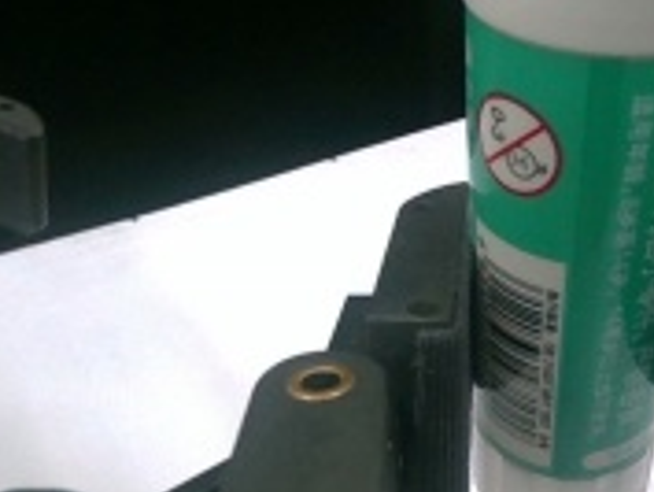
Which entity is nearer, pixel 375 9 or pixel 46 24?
pixel 46 24

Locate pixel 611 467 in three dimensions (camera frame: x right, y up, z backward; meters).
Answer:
(0.035, -0.027, -0.095)

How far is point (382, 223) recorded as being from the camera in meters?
0.47

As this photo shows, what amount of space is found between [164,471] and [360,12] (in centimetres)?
93.6

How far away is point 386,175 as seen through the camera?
0.51 meters

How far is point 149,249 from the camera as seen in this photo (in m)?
0.46

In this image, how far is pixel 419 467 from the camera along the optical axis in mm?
75

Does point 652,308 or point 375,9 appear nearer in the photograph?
point 652,308

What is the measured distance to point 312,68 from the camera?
1.16 metres

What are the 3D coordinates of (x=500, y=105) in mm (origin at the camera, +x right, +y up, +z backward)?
(16, 13, -71)

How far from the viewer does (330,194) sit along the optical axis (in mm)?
497

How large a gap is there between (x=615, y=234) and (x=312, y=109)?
3.722 feet

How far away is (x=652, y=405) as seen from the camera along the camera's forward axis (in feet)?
0.30

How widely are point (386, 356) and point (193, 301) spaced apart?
0.35m

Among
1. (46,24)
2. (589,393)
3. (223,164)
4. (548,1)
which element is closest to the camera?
(548,1)

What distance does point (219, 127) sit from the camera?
112.6 cm

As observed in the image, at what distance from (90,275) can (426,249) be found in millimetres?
380

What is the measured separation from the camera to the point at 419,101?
4.212 feet

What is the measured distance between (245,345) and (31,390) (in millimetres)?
90

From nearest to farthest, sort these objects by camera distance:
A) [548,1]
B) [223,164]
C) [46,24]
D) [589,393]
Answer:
[548,1] < [589,393] < [46,24] < [223,164]

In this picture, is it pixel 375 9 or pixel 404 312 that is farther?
pixel 375 9

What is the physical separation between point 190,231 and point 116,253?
0.04 metres

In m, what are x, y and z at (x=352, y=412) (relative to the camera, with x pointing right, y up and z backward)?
(0.002, -0.013, -0.065)
